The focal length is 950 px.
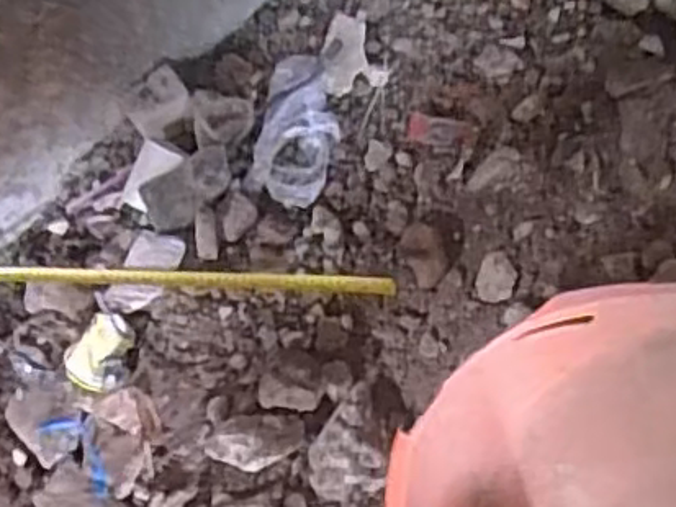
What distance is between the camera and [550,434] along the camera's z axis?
101.7 cm

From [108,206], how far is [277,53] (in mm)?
267

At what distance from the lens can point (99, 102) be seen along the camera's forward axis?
3.327ft

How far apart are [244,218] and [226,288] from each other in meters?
0.08

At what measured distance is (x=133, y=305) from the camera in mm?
1037

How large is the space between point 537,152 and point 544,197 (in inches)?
1.98

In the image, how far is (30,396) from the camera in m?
1.04

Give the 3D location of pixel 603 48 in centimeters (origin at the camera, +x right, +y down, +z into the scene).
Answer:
(30.3, -23.5, 109.7)

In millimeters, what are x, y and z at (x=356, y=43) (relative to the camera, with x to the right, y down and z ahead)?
(21, -243, 1103)

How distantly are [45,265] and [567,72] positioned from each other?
0.64 m

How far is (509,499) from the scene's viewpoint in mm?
1029

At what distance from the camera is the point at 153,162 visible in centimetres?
102.7

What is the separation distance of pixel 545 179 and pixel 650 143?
0.12 meters

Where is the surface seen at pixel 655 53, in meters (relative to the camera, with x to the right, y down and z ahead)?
(0.350, -0.221, 1.063)

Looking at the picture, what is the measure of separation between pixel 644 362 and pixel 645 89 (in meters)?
0.30

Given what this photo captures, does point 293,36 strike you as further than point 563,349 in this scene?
Yes

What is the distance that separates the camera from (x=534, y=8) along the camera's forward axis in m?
1.14

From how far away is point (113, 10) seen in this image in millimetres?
918

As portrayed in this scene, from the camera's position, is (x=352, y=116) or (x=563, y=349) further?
(x=352, y=116)

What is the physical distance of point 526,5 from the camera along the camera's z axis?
113.7 cm
